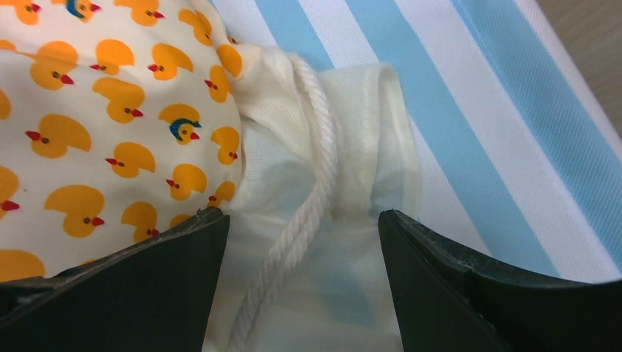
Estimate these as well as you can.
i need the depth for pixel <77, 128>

4.3 inches

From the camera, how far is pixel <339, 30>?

6.4 inches

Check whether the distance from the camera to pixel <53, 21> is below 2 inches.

no

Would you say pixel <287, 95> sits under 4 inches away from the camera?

no

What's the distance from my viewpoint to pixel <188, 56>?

5.0 inches

